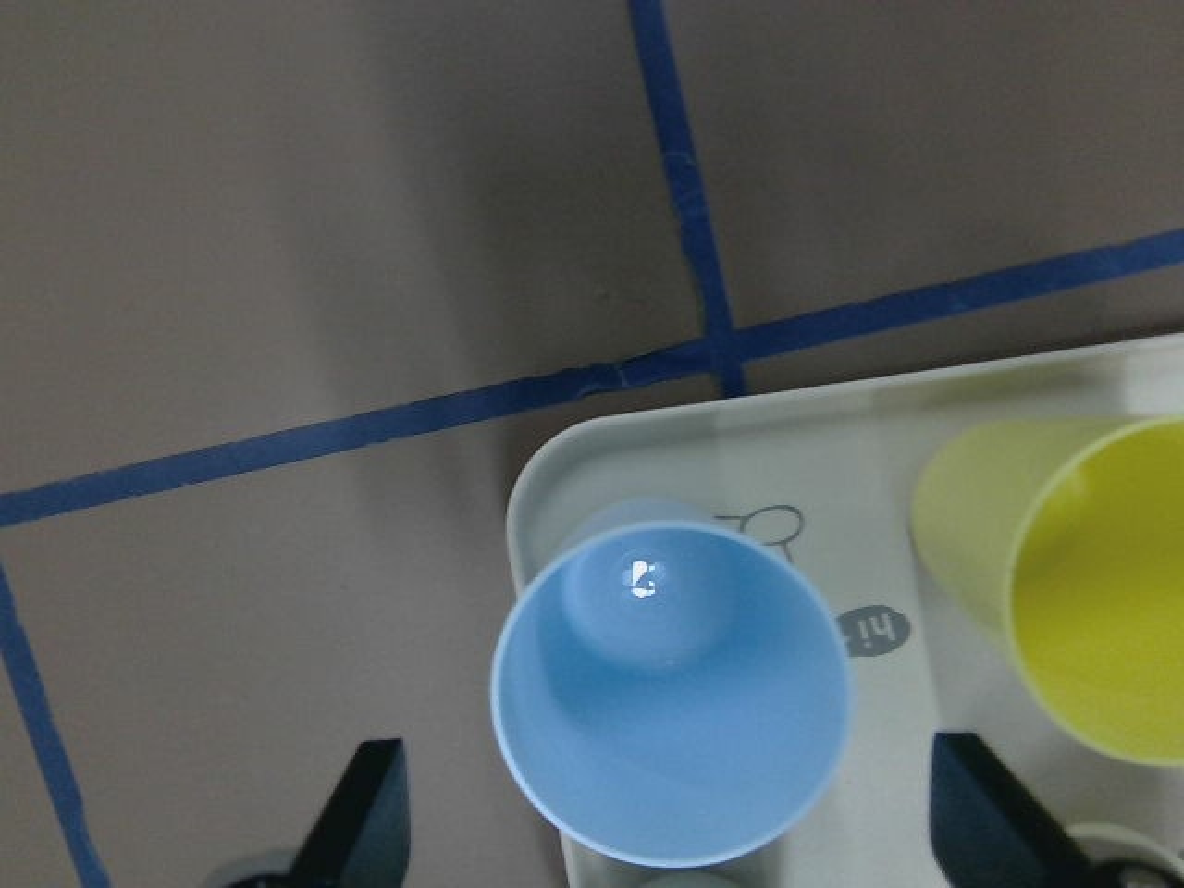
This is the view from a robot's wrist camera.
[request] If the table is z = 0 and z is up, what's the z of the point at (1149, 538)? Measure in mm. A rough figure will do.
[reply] 29 mm
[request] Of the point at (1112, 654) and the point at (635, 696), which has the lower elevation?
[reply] the point at (635, 696)
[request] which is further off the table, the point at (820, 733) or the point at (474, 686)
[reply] the point at (820, 733)
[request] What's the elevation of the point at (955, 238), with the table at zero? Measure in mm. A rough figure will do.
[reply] 0 mm
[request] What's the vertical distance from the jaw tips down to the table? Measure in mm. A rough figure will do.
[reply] 100 mm
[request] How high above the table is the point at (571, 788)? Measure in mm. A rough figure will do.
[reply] 57 mm
